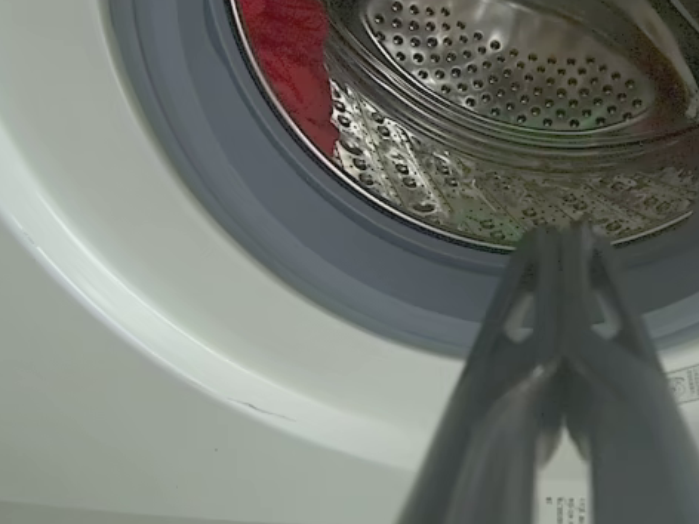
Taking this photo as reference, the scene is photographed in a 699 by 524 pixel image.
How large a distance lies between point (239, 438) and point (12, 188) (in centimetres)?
17.9

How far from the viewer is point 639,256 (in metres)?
0.399

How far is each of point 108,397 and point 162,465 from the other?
6.1 centimetres

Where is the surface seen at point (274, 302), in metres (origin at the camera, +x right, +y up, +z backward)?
(-0.038, -0.021, -0.426)

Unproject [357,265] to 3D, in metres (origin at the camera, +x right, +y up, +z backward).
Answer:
(0.005, -0.002, -0.409)

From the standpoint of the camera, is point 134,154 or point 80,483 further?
point 80,483

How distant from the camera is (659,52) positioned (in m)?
0.637

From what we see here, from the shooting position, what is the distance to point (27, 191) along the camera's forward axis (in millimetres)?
411

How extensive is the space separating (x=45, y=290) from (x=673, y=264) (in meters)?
0.327

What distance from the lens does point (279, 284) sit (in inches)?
16.51

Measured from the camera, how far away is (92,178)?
15.97 inches

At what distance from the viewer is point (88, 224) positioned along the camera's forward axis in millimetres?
422

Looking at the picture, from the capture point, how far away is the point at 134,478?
525 millimetres

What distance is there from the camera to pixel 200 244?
41.6cm

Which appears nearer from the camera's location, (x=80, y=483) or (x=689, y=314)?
(x=689, y=314)

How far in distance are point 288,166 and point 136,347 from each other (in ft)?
0.405

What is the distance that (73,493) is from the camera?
1.825ft

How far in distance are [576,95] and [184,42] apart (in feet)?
1.505

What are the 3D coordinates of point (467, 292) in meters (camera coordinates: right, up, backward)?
(0.064, -0.018, -0.416)
